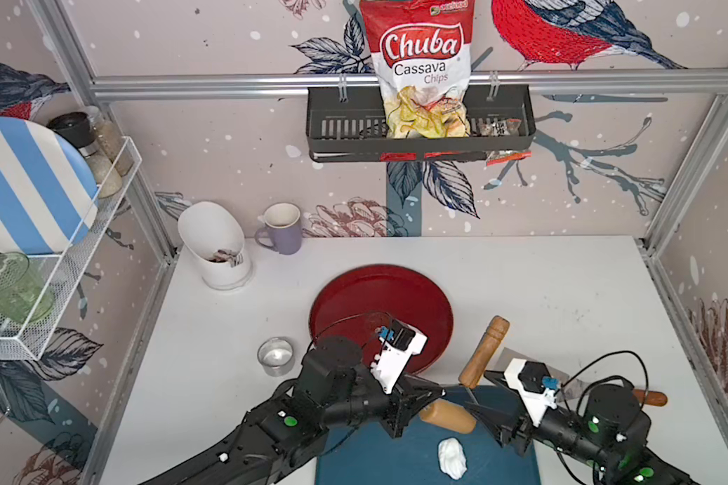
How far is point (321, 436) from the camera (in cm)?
60.7
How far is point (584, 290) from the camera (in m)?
1.147
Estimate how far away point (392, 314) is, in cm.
110.4
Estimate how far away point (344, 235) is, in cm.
126.9
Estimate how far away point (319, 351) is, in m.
0.611
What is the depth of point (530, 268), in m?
1.196
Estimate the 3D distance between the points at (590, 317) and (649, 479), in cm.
53.8
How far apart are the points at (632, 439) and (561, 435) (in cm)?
10.6
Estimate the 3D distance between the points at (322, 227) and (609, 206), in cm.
69.4
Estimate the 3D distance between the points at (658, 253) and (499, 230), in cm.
40.5
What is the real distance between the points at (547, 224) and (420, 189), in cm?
32.9
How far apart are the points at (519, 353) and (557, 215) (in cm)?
40.1
